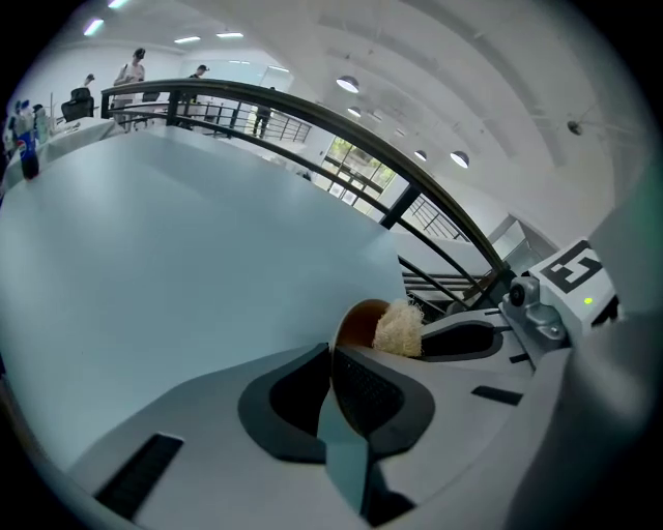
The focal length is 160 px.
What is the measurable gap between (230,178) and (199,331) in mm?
367

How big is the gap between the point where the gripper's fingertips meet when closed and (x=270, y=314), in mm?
104

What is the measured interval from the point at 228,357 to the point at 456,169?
7.061 meters

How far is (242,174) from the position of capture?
1.188ft

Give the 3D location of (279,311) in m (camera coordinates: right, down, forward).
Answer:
(-0.063, 0.056, 0.185)

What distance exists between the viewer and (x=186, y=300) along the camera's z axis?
0.134 meters

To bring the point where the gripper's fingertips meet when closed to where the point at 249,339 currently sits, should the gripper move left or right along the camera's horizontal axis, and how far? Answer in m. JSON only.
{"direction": "left", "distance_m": 0.094}

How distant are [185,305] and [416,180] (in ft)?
2.604

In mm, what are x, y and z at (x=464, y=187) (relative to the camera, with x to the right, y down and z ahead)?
(4360, -2524, 3809)

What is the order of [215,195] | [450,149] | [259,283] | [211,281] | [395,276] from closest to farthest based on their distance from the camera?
[211,281]
[259,283]
[215,195]
[395,276]
[450,149]

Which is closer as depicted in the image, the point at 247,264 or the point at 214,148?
the point at 247,264

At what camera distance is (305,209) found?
1.266ft

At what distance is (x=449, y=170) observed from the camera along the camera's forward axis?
4354mm

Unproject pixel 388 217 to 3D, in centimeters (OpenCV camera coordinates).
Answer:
(28.5, -23.0, 70.6)

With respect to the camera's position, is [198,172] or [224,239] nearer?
[224,239]

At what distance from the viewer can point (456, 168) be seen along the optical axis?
4.107 metres

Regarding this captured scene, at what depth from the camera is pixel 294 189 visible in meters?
0.437

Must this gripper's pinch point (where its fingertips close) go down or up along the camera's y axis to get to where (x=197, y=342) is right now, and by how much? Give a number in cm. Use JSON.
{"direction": "down", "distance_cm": 2.2}

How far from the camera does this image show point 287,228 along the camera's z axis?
11.82 inches

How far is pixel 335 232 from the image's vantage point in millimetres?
382

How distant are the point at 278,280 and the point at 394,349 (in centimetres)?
17.0

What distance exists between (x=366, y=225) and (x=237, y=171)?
433 millimetres

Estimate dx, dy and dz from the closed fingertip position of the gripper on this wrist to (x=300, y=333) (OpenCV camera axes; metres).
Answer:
(-0.043, 0.029, 0.069)

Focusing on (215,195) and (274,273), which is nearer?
(274,273)

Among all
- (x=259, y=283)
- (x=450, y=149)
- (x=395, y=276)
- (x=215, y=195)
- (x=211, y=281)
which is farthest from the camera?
(x=450, y=149)

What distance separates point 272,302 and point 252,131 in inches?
220.94

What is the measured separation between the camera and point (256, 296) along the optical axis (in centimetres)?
18.2
